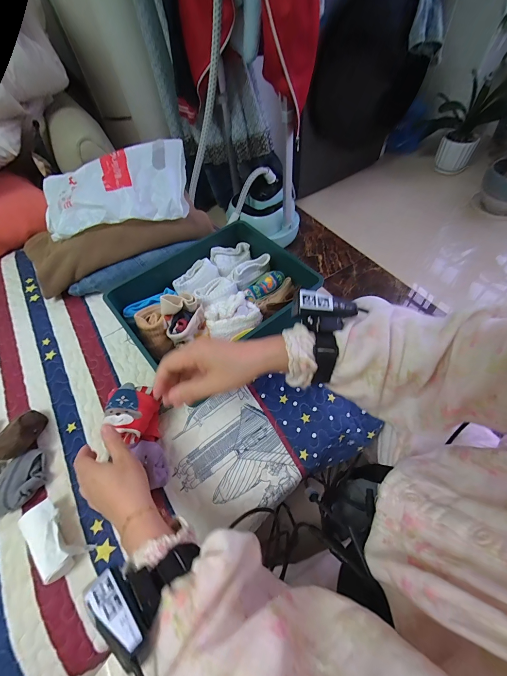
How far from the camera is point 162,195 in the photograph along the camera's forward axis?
59.8 cm

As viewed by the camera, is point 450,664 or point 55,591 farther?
point 55,591

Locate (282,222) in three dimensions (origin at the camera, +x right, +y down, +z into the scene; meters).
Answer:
(0.130, -0.509, 1.277)

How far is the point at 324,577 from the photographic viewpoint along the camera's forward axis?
1.389 feet

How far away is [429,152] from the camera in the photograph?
170.0 centimetres

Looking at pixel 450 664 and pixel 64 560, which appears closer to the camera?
pixel 450 664

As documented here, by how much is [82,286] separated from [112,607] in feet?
1.837

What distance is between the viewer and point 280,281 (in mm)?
543

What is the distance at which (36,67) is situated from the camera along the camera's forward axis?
80.3 centimetres

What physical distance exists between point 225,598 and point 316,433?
0.256 meters

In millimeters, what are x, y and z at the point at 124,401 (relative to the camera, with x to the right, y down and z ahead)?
(-192, 95, 430)

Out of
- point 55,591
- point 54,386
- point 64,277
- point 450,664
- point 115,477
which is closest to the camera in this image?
point 450,664

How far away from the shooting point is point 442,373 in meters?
0.312

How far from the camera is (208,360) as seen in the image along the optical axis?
308mm

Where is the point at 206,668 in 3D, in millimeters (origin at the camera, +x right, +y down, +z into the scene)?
(-33, 233, 204)

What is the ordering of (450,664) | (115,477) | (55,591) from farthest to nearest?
1. (55,591)
2. (115,477)
3. (450,664)

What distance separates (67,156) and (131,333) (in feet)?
2.488

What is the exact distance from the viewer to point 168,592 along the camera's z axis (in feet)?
0.809

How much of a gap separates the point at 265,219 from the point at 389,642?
1.261 metres

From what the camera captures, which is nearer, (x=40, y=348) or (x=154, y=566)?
(x=154, y=566)

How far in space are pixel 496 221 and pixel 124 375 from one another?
1.845 meters

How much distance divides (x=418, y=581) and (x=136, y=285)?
53.9 cm

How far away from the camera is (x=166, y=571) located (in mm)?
264
